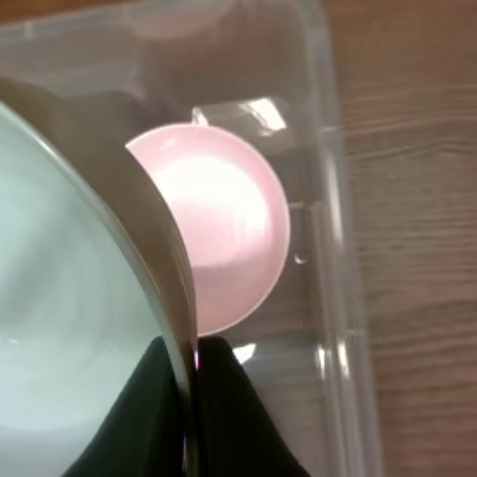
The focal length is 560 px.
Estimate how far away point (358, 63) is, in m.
0.37
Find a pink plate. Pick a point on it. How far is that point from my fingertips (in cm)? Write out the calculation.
Where the fingertips would meet: pixel (181, 371), depth ≈ 9.5 cm
Pink plate: pixel (215, 177), depth ≈ 34.2 cm
Ahead = object depth − fingertip depth = 34.2 − 9.5 = 24.7 cm
Right of the fingertips ≈ 2.1 cm
Down from the fingertips ≈ -2.7 cm
Total distance = √(ahead² + right² + down²) = √(24.7² + 2.1² + (-2.7)²) = 24.9 cm
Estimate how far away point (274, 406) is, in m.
0.34
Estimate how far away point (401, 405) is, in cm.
32.8
